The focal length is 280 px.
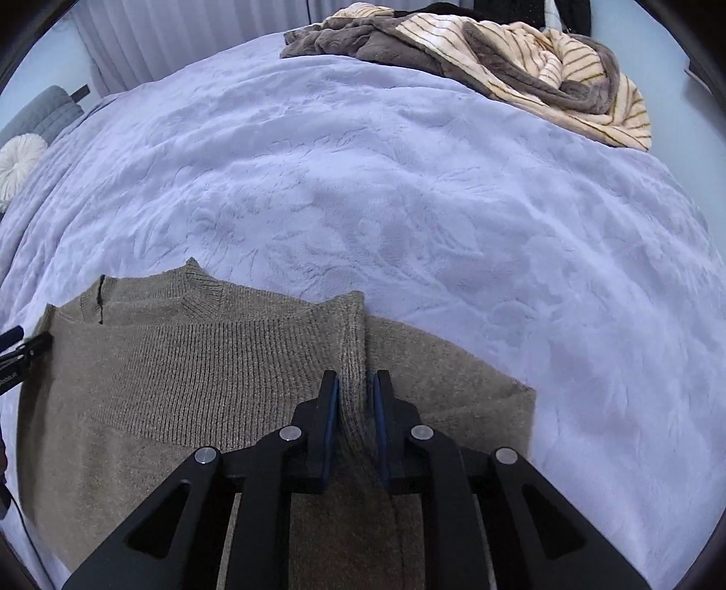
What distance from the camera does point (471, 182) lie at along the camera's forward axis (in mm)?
163

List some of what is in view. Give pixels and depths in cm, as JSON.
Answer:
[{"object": "lavender plush blanket", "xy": [409, 218], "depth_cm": 15.4}]

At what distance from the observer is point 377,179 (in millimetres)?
163

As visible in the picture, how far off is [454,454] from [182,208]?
0.816ft

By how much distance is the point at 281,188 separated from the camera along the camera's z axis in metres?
0.175

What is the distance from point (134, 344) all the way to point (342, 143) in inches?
8.29

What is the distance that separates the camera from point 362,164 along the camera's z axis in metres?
0.173

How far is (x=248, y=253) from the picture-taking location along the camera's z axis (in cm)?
16.6

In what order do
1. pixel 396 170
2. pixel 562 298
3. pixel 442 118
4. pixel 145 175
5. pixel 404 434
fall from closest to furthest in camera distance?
pixel 404 434 → pixel 562 298 → pixel 396 170 → pixel 442 118 → pixel 145 175

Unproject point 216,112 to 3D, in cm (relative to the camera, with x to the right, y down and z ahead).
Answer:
(-19.6, -27.9, 29.0)

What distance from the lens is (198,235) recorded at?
7.05 inches

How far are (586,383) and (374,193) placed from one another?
6.63 inches

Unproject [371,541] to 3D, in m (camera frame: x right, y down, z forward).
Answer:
(0.007, 0.096, 0.086)

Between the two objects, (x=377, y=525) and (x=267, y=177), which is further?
(x=267, y=177)

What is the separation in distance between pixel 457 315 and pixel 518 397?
0.172 feet

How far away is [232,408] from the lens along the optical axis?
0.381 ft

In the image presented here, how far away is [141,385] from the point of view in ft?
0.403

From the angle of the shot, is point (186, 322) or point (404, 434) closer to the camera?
point (404, 434)
